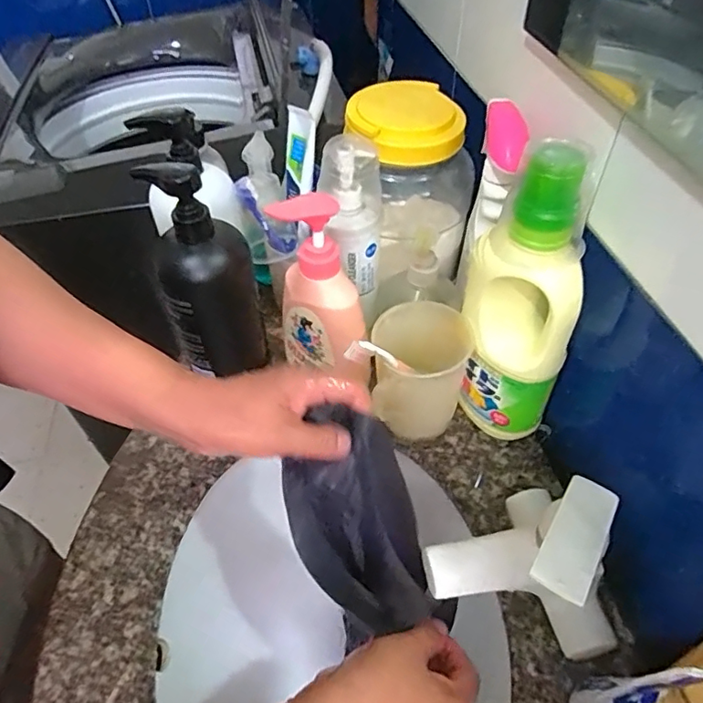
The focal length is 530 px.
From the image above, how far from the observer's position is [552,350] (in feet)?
1.425

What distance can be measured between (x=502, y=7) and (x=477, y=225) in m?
0.839

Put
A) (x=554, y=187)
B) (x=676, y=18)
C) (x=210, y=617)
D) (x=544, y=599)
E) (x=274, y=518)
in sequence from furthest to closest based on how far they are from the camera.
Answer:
(x=676, y=18) → (x=274, y=518) → (x=210, y=617) → (x=544, y=599) → (x=554, y=187)

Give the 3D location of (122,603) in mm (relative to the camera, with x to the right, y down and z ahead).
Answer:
(-185, 204, 431)

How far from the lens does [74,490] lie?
4.462ft

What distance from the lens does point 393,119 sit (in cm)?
51.1

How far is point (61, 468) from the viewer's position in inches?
54.31

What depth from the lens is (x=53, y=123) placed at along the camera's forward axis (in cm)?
96.8

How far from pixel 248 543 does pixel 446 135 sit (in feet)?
1.476

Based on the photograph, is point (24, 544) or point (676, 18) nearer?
point (24, 544)

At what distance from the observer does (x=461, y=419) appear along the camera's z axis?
546 mm

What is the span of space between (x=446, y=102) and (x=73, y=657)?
582mm

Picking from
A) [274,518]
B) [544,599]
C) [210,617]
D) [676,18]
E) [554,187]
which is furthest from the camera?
[676,18]

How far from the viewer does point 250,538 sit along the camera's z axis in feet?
1.792

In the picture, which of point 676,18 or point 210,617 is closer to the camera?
point 210,617

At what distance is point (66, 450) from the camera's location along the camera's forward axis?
1.404m

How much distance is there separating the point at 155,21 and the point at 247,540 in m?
0.985

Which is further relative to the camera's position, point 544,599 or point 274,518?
point 274,518

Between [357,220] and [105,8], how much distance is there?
0.862 m

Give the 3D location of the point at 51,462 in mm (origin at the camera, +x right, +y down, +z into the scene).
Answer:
(-778, 288, 1379)

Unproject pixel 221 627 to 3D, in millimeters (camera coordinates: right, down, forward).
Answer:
(-123, 261, 502)

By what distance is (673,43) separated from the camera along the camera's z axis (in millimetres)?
988

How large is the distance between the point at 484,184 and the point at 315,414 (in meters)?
0.274
